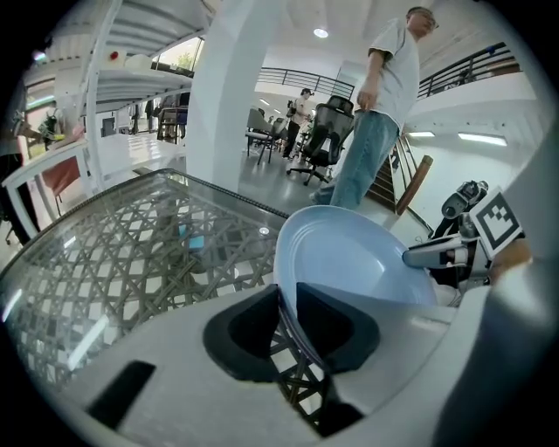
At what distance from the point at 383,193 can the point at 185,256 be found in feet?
10.095

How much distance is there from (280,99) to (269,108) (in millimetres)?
609

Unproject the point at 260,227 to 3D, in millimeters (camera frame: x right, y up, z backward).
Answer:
(-41, -12, -233)

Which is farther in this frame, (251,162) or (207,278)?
(251,162)

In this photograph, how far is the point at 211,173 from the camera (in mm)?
598

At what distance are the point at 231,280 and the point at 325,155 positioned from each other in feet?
5.596

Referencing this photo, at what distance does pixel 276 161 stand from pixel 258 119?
0.897 meters

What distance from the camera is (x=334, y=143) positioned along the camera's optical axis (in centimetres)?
142.5

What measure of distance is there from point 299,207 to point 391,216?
1.888 metres

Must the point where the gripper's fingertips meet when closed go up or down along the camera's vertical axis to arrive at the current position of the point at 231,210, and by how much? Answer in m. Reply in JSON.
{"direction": "up", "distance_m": 0.073}

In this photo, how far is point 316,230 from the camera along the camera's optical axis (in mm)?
168

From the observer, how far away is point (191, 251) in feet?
0.529

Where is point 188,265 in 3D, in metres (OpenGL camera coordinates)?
(-0.124, -0.059, -0.144)

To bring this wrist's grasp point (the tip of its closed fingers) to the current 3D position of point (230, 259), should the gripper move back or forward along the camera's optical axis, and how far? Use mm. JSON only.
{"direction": "forward", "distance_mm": 60}

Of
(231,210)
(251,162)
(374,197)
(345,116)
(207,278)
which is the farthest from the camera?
(374,197)

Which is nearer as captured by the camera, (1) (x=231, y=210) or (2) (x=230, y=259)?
(2) (x=230, y=259)

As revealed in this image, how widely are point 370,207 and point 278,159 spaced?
190.4 centimetres

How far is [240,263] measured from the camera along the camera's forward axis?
170 mm

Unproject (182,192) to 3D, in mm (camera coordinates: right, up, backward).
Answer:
(-228, 64, -252)

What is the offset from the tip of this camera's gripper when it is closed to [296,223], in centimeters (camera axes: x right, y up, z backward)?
(0.7, 5.0, -4.7)

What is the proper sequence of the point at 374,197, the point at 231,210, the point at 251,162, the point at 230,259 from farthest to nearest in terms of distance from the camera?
the point at 374,197, the point at 251,162, the point at 231,210, the point at 230,259

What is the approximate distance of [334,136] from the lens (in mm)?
1377

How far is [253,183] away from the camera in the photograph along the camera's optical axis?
4.372ft

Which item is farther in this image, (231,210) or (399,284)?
(231,210)

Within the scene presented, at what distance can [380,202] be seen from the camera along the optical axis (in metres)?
2.224

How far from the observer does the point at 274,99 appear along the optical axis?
418.6 centimetres

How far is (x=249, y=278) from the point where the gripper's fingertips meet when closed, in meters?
0.073
